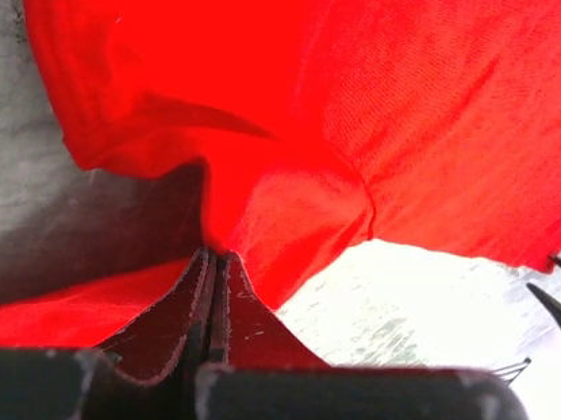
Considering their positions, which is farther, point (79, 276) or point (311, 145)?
point (311, 145)

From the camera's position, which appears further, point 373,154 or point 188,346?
point 373,154

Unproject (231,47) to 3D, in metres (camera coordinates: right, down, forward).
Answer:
(-0.016, -0.055, 0.176)

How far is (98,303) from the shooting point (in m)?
0.192

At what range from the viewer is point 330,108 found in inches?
8.88

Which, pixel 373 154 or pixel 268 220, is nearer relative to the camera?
pixel 268 220

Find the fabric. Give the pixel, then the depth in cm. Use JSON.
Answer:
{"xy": [352, 49], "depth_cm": 21.2}

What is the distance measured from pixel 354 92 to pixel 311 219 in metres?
0.060

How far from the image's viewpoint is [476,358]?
2.266ft

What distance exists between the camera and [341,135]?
0.240m

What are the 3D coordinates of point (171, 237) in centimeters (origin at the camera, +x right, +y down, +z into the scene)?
(-4.7, 1.2, 22.6)

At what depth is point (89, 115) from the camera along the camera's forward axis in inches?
6.31

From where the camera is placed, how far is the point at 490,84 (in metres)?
0.288

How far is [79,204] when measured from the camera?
0.613 ft

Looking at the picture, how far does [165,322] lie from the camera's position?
91 millimetres

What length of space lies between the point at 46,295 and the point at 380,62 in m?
0.168

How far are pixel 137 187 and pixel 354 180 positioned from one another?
11.0 centimetres

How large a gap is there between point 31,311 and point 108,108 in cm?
8.1
